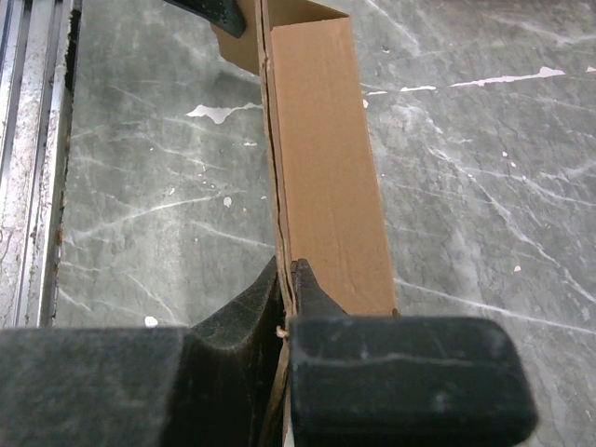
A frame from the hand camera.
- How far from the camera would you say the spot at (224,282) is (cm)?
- 27.3 cm or so.
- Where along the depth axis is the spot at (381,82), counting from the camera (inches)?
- It's about 12.5 in away.
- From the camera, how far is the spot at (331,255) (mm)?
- The spot at (331,255) sits about 163 mm away.
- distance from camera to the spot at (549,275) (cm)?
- Roughly 26.7 cm.
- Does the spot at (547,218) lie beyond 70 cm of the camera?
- no
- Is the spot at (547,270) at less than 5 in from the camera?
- no
